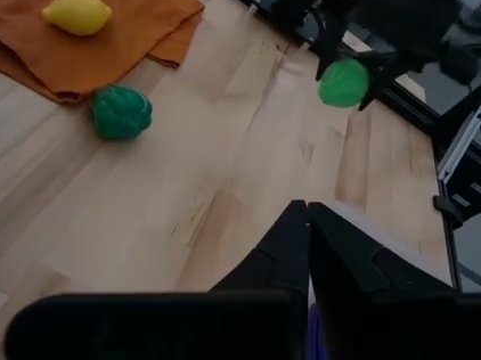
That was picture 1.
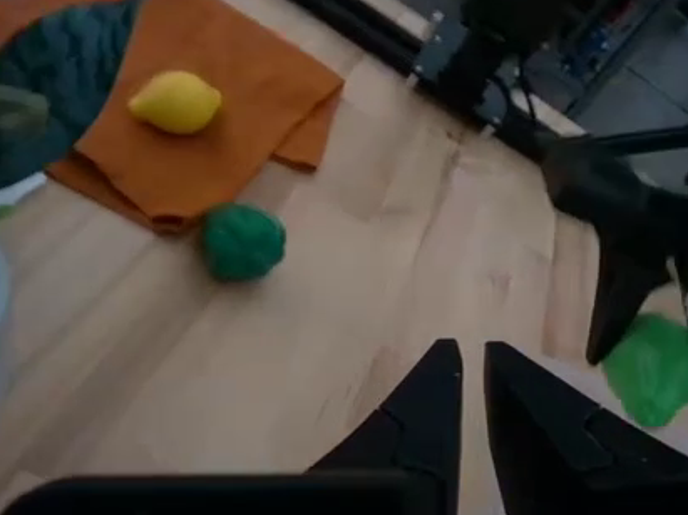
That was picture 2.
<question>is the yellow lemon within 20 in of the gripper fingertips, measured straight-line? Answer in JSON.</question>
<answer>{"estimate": true}</answer>
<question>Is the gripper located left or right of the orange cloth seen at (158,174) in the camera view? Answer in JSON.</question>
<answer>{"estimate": "right"}</answer>
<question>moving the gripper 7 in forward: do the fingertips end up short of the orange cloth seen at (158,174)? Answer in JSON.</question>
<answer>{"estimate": true}</answer>
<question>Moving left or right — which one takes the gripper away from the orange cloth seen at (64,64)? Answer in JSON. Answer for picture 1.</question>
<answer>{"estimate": "right"}</answer>
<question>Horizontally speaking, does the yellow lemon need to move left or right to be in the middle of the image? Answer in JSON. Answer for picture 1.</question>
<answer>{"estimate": "right"}</answer>
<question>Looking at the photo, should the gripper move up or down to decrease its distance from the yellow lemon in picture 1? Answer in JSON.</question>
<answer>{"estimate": "up"}</answer>
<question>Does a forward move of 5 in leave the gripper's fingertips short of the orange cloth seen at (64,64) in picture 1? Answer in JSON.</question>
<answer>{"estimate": true}</answer>
